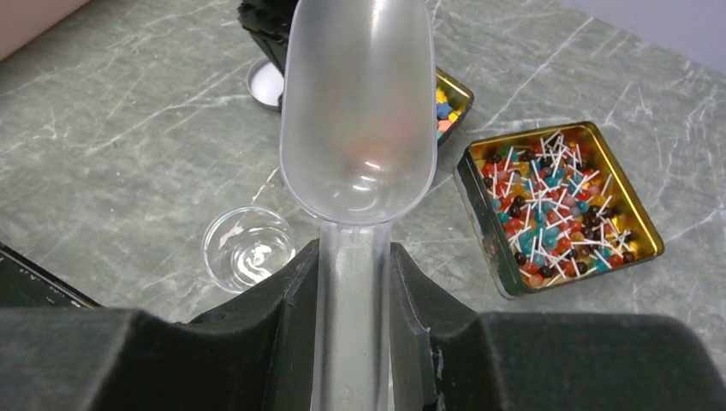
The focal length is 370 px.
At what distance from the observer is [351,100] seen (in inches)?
5.54

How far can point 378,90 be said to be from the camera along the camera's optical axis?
141mm

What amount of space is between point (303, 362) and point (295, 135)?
7.9cm

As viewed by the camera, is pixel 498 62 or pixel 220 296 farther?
pixel 498 62

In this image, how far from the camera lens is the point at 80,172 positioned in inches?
16.32

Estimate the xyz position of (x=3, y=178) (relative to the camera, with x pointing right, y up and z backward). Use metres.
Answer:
(-0.402, 0.028, -0.405)

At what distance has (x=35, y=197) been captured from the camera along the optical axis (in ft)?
1.309

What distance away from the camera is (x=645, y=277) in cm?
42.5

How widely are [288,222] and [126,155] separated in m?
0.208

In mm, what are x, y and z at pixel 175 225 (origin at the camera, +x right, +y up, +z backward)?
(-210, -24, -401)

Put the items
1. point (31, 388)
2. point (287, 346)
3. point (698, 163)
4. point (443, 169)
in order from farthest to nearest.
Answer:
point (698, 163) > point (443, 169) > point (287, 346) > point (31, 388)

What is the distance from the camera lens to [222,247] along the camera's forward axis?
1.298ft

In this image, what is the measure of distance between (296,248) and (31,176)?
1.007ft

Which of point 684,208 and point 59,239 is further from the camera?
point 684,208

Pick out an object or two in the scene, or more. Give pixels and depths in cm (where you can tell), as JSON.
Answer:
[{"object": "clear plastic scoop", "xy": [360, 111]}, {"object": "scoop handle", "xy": [353, 317], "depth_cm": 12.9}]

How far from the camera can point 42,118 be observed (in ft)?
1.432

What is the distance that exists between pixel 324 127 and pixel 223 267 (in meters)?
0.299

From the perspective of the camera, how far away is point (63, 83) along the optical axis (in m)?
0.458
